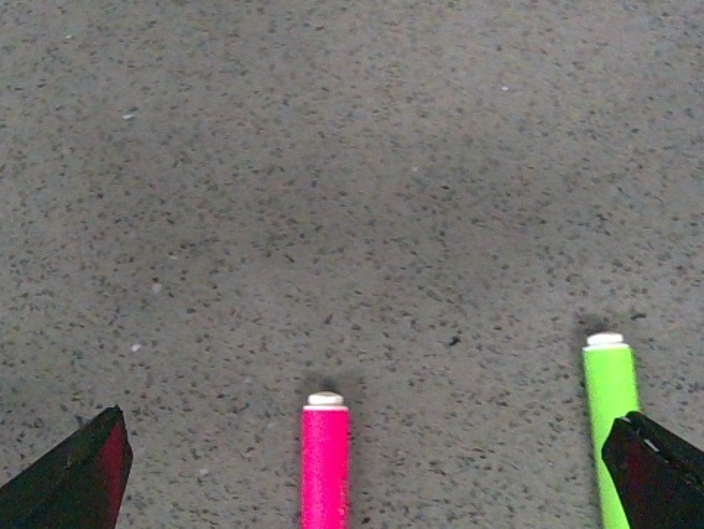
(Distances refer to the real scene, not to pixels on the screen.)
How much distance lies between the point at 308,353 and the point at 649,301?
0.410 feet

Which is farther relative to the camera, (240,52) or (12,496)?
(240,52)

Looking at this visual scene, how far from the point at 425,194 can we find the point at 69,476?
17.6 cm

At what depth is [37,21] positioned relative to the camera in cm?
25.1

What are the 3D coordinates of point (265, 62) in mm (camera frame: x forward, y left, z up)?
(246, 36, 84)

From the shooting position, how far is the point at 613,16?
9.89 inches

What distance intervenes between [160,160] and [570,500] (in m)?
0.20

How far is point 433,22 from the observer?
251 mm

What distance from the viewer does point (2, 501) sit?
70 millimetres

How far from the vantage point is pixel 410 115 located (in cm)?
23.9

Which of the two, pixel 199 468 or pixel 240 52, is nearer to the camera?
pixel 199 468

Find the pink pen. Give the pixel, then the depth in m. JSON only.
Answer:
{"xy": [324, 516], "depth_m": 0.186}

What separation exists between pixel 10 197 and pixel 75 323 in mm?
62

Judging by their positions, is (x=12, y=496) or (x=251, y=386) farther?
(x=251, y=386)

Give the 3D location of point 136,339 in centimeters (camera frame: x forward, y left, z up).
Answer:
(21.3, 8.1, -2.8)

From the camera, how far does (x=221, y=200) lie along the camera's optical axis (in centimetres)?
22.8

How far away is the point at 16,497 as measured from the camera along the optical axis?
2.78 inches

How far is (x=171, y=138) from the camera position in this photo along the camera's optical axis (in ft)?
0.77
